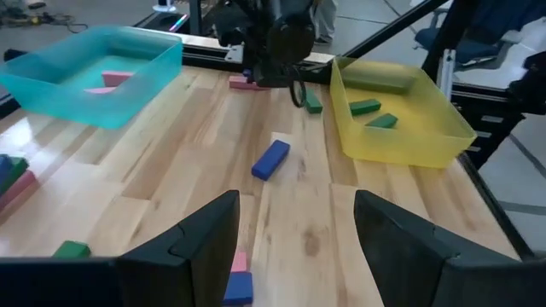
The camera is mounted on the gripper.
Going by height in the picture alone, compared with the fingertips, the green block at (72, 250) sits lower.
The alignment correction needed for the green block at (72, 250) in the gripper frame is 204 mm to the left and 119 mm down.
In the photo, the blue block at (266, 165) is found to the left of the gripper.
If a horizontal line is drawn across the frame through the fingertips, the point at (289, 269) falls below it.
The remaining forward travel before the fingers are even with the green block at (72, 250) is 118 mm.
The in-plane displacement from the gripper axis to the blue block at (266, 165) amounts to 22 mm to the left and 87 mm down.
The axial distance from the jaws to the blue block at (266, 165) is 255 mm.
